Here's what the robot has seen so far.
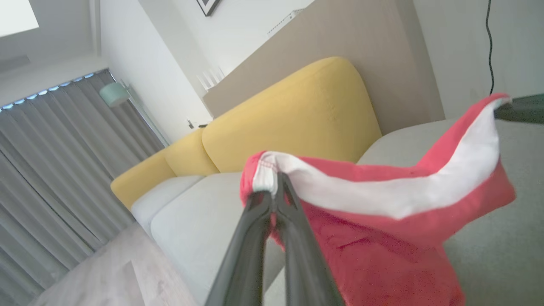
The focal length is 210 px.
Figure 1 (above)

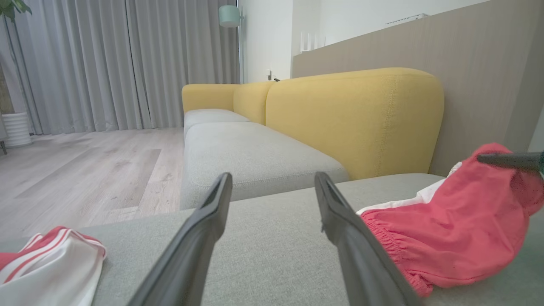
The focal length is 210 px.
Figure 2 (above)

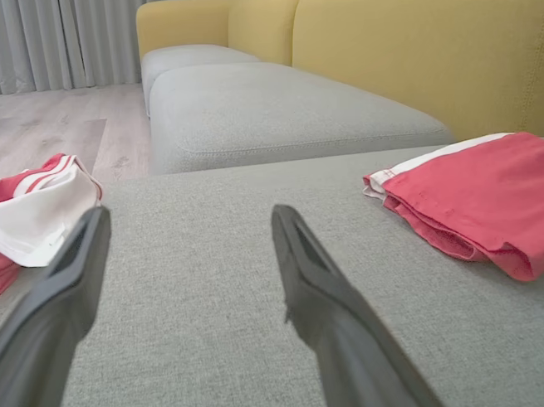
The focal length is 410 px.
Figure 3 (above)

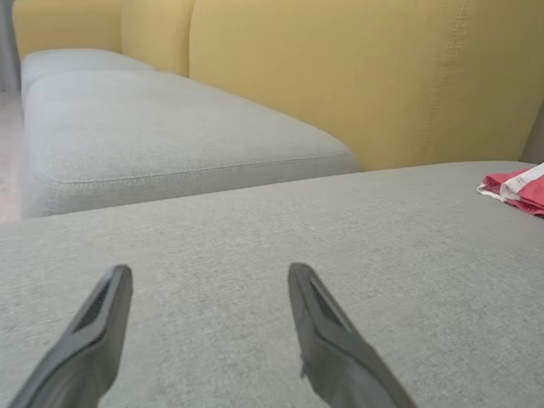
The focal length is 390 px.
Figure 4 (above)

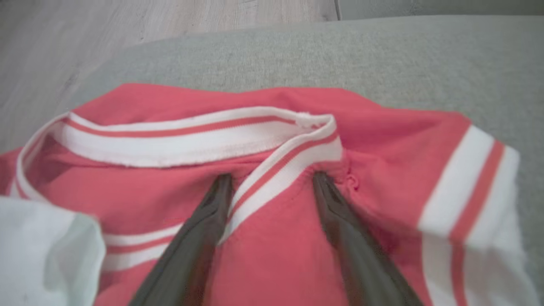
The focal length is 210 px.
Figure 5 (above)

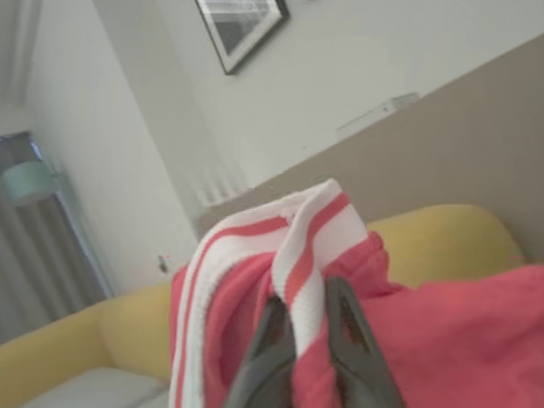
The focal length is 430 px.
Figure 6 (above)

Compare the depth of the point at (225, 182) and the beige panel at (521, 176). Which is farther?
The point at (225, 182).
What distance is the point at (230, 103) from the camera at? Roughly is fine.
6 ft.
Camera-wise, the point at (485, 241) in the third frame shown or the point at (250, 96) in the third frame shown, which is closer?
The point at (485, 241) in the third frame shown.
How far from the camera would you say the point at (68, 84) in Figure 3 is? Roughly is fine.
11 ft.
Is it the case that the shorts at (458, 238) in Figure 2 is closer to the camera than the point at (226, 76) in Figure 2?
Yes.
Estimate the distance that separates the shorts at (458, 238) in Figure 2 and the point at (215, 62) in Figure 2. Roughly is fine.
12 ft.
